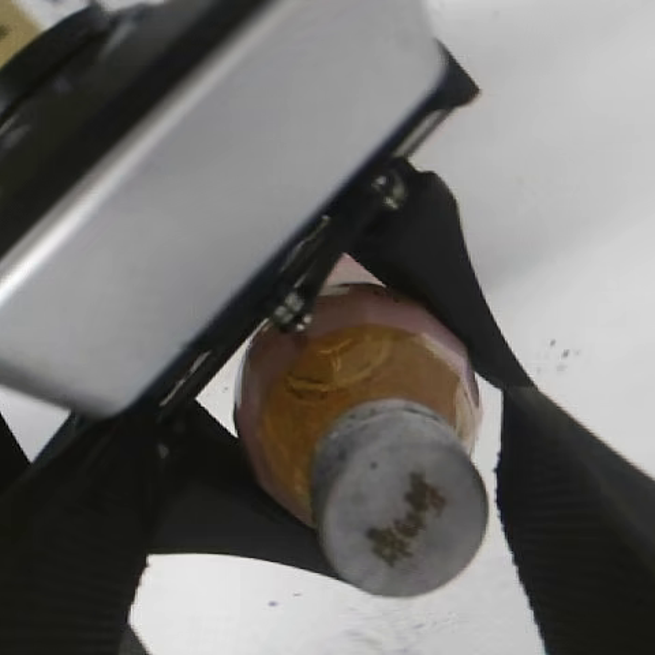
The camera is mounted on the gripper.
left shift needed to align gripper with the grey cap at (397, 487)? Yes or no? no
